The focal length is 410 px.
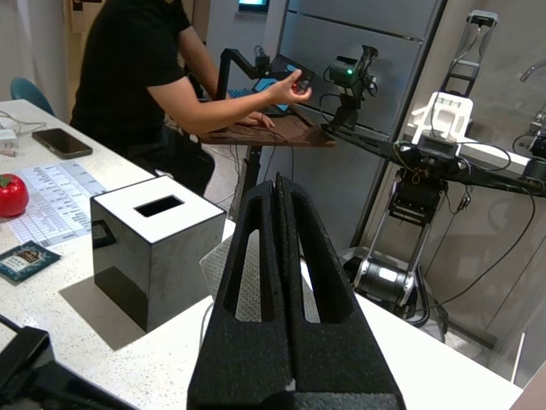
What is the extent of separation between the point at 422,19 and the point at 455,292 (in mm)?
1012

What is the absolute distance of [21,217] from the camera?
70.7 cm

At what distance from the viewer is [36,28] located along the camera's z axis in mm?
2007

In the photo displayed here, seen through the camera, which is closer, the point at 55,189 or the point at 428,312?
the point at 55,189

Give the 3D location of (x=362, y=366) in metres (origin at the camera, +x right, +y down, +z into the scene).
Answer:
(0.016, 0.029, 0.073)

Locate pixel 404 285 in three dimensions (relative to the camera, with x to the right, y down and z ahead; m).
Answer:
(0.401, 0.251, 1.282)

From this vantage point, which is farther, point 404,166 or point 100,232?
point 404,166

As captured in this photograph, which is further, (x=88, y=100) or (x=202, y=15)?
(x=202, y=15)

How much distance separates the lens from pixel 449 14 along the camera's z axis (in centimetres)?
145.3

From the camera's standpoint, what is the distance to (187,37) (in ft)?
4.606

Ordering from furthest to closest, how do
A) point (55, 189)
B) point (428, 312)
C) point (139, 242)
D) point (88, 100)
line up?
1. point (428, 312)
2. point (88, 100)
3. point (55, 189)
4. point (139, 242)

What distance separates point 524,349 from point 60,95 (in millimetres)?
2471

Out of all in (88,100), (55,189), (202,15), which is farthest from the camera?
(202,15)

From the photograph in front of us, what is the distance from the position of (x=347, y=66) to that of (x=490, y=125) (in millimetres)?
972

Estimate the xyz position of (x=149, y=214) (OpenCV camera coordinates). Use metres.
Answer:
(-0.166, 0.013, 0.523)

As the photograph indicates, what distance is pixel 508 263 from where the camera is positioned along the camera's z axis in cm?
146.3

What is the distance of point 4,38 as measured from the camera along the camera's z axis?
1901mm

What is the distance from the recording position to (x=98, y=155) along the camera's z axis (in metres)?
0.967

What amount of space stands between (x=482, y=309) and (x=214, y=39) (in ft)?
8.270

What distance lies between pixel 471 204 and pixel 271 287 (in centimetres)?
154.8

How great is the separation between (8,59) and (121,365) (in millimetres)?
2094

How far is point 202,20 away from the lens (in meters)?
2.713

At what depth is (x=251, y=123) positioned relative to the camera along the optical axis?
143.8 cm
